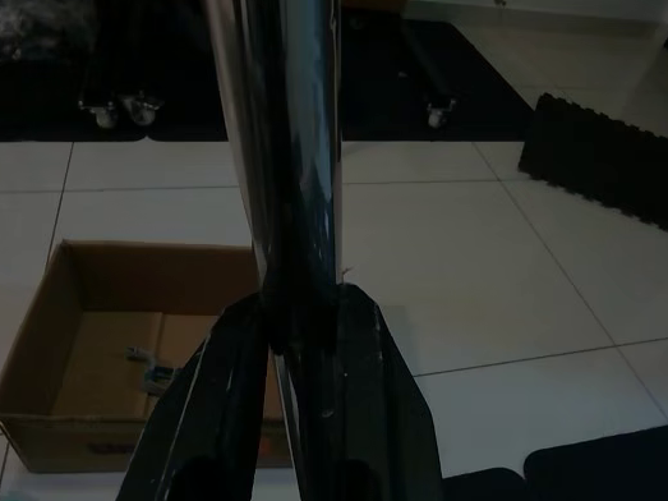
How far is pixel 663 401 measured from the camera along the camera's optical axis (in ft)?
3.438

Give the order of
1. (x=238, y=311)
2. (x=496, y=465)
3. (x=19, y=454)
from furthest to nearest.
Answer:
(x=496, y=465)
(x=19, y=454)
(x=238, y=311)

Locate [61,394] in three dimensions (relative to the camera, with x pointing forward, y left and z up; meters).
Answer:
(0.855, 0.445, -0.236)

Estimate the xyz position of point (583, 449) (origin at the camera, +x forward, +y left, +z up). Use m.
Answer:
(0.956, -0.472, -0.377)

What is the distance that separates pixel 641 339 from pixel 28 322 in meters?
1.222

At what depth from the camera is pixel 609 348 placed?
112.4cm

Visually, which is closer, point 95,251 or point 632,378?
point 95,251

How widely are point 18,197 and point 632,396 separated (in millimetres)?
1394

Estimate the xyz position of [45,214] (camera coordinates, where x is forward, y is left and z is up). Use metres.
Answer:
(1.136, 0.629, 0.079)

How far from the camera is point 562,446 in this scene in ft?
3.121

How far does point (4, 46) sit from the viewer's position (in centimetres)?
146.6

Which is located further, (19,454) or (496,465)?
(496,465)

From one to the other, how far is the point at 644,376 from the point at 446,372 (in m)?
0.457

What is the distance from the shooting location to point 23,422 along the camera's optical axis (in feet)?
2.197

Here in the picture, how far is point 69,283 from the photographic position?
2.891 feet

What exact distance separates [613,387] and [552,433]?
204mm

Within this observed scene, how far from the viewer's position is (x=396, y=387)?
0.246 feet

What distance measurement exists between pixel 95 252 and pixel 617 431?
102.4 cm

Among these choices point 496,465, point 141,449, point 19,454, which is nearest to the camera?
point 141,449

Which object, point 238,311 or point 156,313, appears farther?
point 156,313

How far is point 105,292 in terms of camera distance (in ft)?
3.067

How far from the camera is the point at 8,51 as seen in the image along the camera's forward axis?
4.827 ft

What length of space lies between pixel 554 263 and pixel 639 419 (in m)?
0.413
